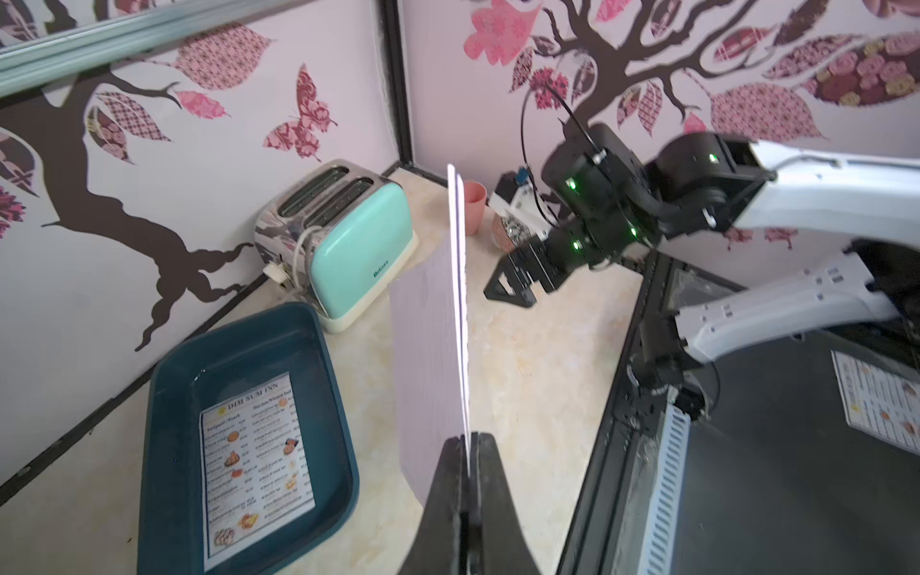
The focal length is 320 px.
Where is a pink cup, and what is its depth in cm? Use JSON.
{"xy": [474, 190], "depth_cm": 75.6}
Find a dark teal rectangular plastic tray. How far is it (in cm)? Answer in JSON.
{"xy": [225, 362], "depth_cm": 57.4}
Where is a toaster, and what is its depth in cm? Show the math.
Position in the image: (337, 240)
Endpoints: (292, 282), (388, 180)
Span in pixels = sqrt((388 - 292)^2 + (282 - 180)^2) = 140 px
True span ≈ 23.6 cm
Depth = focal length * true span / span in pixels = 320 * 23.6 / 140 = 53.9 cm
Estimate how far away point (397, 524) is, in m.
0.460
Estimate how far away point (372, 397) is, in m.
0.559
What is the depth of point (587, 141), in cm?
29.6
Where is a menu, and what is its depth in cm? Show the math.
Position in the image: (257, 494)
Endpoints: (232, 398), (260, 539)
Span in pixels = sqrt((260 - 232)^2 + (539 - 398)^2) = 144 px
True span ≈ 20.7 cm
Depth = focal length * true span / span in pixels = 320 * 20.7 / 144 = 46.0 cm
